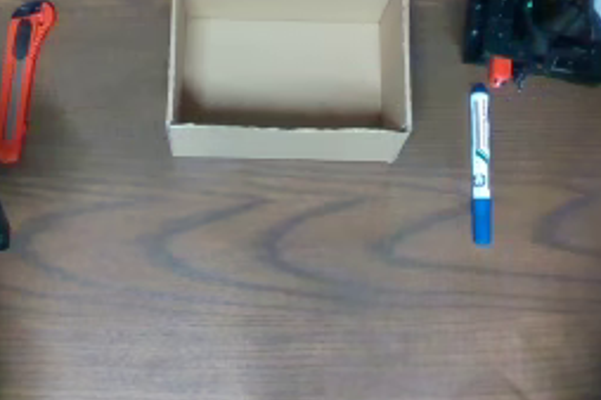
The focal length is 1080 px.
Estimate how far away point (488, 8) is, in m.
0.860
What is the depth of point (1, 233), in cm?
71.6
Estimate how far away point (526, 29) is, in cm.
83.5
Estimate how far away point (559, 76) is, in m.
0.869
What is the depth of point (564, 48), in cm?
82.2
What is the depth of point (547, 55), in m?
0.843
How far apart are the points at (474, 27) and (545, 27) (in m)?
0.081
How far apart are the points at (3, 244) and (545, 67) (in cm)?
43.7
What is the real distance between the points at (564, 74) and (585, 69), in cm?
1.7
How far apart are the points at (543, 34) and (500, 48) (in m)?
0.044
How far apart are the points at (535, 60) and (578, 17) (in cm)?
9.4
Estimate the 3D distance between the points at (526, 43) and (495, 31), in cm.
2.6
